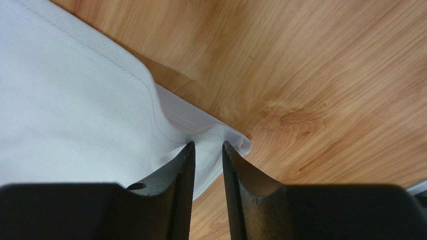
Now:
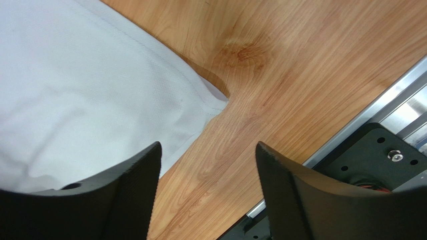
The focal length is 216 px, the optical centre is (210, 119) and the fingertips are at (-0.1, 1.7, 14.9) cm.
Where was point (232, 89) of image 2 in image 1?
[266, 152]
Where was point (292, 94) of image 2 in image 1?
[336, 162]
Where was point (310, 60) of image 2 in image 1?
[368, 131]
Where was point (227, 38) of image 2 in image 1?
[271, 99]
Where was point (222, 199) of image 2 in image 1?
out of view
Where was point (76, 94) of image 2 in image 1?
[66, 138]
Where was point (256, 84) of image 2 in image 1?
[296, 150]
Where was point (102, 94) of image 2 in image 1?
[100, 141]
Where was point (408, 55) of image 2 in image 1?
out of view
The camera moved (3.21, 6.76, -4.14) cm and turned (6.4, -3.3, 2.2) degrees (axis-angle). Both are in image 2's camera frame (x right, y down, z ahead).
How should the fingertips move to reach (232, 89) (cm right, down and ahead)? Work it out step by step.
Same point in image 1: (266, 152)
Lens distortion: small
With the camera's turn undone = (266, 152) rotated by (-6.4, 3.3, -2.2) degrees = (283, 175)
Shift in y = 175 - 89 = 86 px
Pixels from centre = 175 - 119 = 56 px
Depth = (focal length * move down - pixels from centre * move ahead) / shift = (216 * 6.76 - 56 * (-4.14)) / 86 = (1460.16 - (-231.84)) / 86 = 1692 / 86 = 19.7 cm
Right of the camera = (x - centre x) * depth / focal length = (232 - 210) * 19.7 / 216 = 2.0 cm
Down from the camera = (y - centre y) * depth / focal length = (89 - 119) * 19.7 / 216 = -2.7 cm
Offset = (right, down, depth) - fingertips = (2.0, -2.7, 19.7) - (-0.1, 1.7, 14.9) = (2.1, -4.4, 4.8) cm
Between the fingers? no
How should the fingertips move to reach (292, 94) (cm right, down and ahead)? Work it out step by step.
Same point in image 1: (336, 162)
Lens distortion: small
With the camera's turn undone = (336, 162) rotated by (-6.4, 3.3, -2.2) degrees = (359, 184)
Shift in y = 184 - 94 = 90 px
Pixels from centre = 184 - 119 = 65 px
Depth = (focal length * move down - pixels from centre * move ahead) / shift = (216 * 6.76 - 65 * (-4.14)) / 90 = (1460.16 - (-269.1)) / 90 = 1729.26 / 90 = 19.2 cm
Right of the camera = (x - centre x) * depth / focal length = (292 - 210) * 19.2 / 216 = 7.3 cm
Down from the camera = (y - centre y) * depth / focal length = (94 - 119) * 19.2 / 216 = -2.2 cm
Offset = (right, down, depth) - fingertips = (7.3, -2.2, 19.2) - (-0.1, 1.7, 14.9) = (7.4, -3.9, 4.3) cm
Between the fingers? no
